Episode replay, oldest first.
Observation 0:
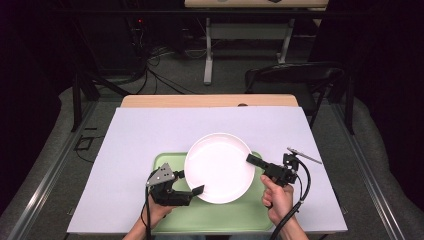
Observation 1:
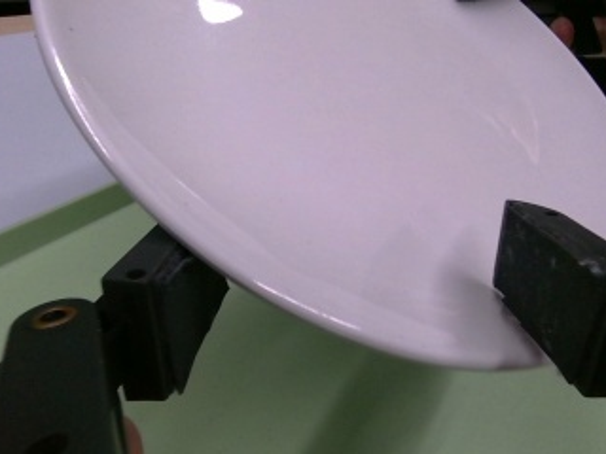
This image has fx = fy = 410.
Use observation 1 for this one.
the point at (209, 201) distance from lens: 10 cm
